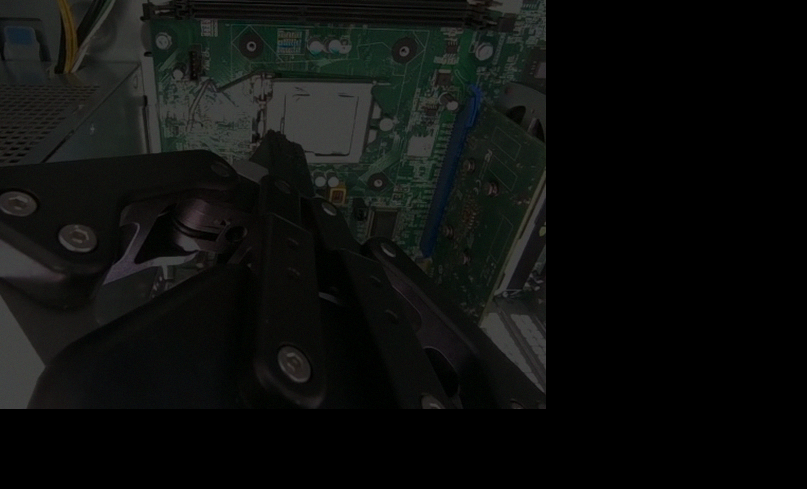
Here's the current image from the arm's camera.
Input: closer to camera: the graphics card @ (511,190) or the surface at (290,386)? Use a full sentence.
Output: Checking the graphics card @ (511,190) against the surface at (290,386), the one with less depth is the surface at (290,386).
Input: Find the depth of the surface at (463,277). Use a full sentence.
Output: The z-distance from the camera to the surface at (463,277) is 22.0 cm.
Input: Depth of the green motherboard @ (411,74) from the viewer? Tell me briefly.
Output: The depth of the green motherboard @ (411,74) is 21.2 cm.
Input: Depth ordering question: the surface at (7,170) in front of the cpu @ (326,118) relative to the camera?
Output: Yes.
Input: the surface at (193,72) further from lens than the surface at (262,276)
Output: Yes.
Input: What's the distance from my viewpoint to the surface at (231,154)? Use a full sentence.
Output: The surface at (231,154) lies at roughly 23.6 cm from the camera.
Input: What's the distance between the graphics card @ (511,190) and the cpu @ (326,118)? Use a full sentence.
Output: The 3D distance between the graphics card @ (511,190) and the cpu @ (326,118) comes to 9.1 cm.
